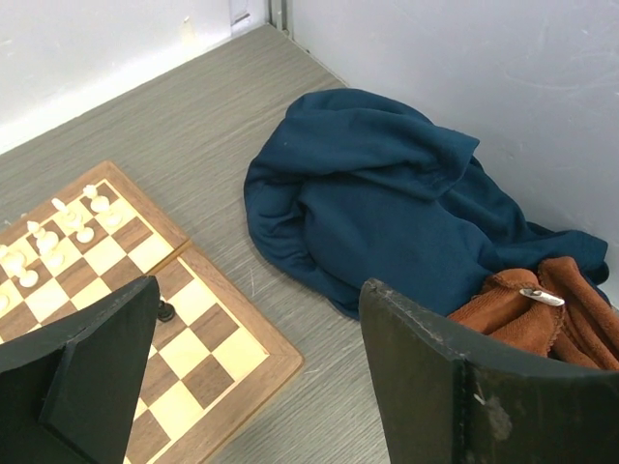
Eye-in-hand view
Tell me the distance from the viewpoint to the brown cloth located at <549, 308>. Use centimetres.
30.4 centimetres.
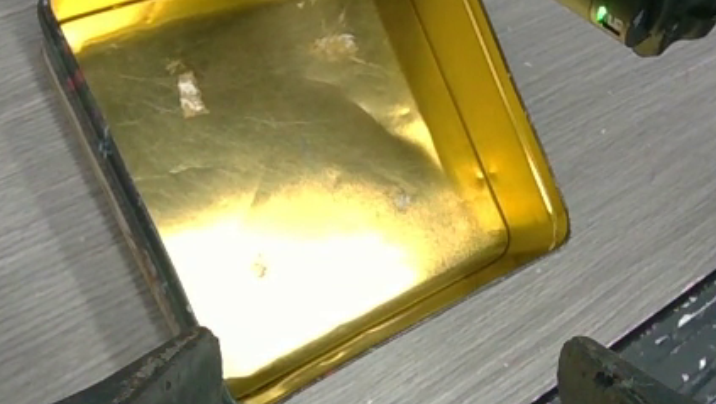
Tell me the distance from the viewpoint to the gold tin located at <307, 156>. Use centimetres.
33.5 centimetres.
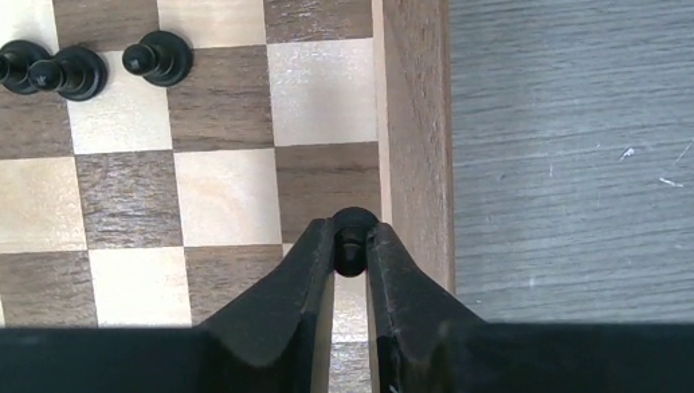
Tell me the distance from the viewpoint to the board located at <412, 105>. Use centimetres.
16.7 centimetres.
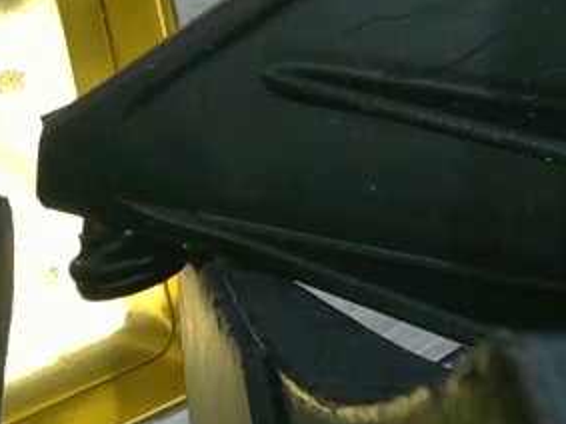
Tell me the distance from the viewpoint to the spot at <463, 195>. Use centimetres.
10.7 centimetres.
